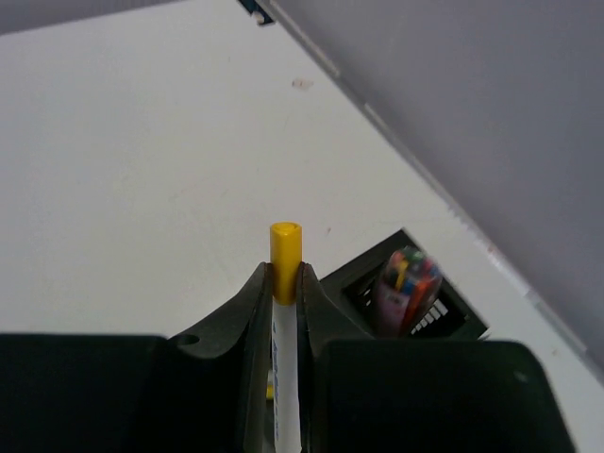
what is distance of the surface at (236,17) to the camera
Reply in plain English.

The surface at (236,17) sits 64.6 cm from the camera.

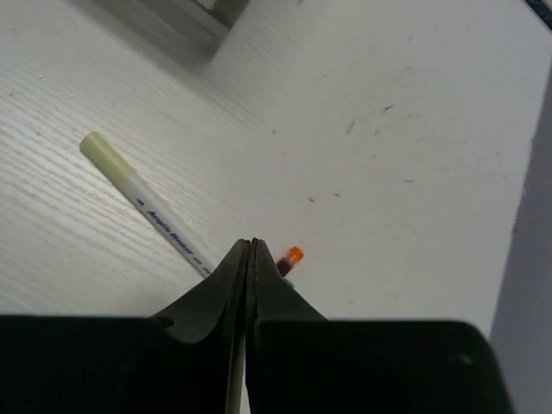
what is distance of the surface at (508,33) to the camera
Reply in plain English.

The surface at (508,33) sits 42.3 cm from the camera.

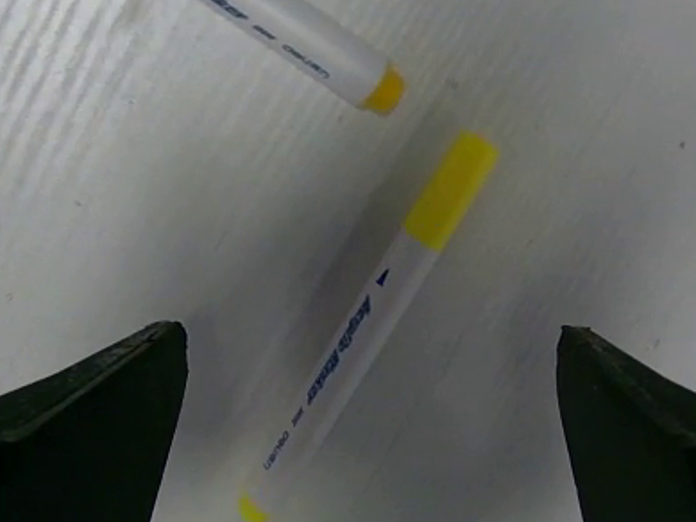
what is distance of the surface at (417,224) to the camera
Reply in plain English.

The surface at (417,224) sits 18.5 cm from the camera.

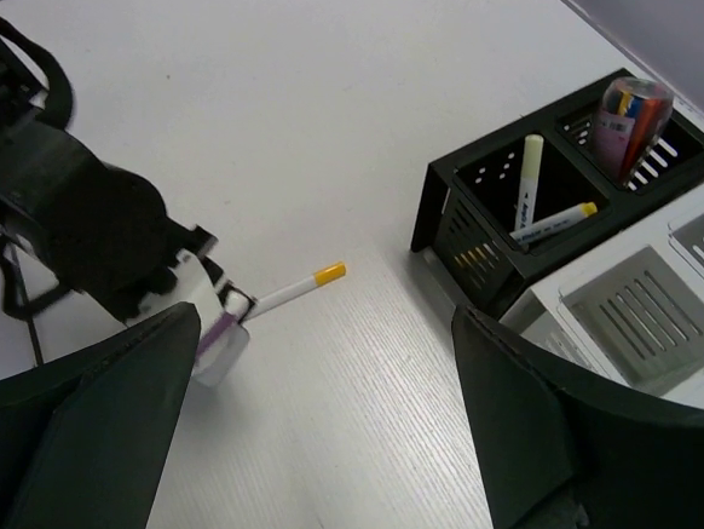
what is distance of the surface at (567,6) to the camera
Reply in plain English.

The surface at (567,6) sits 60.8 cm from the camera.

